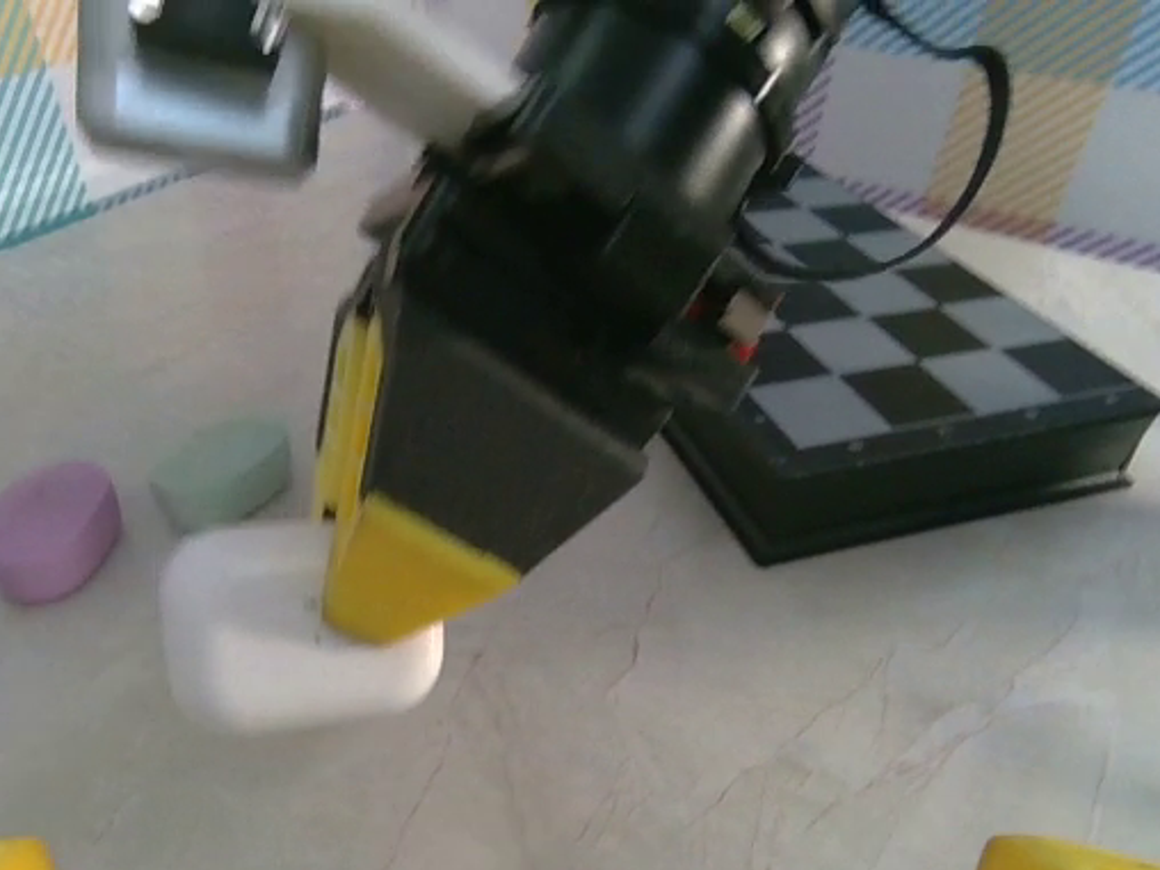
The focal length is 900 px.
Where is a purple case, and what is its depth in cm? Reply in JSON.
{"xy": [46, 530], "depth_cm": 31.5}
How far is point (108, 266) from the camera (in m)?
0.527
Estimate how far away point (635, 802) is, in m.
0.266
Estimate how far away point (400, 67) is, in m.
0.154
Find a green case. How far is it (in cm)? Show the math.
Position in the image: (224, 469)
Edge pixels: (152, 492), (290, 457)
Size in pixels = sqrt((290 - 152)**2 + (492 - 457)**2) = 142 px
Actual size ~ 5.4 cm
Distance from the camera = focal length * actual size / size in pixels = 900 * 5.4 / 142 = 34.2 cm
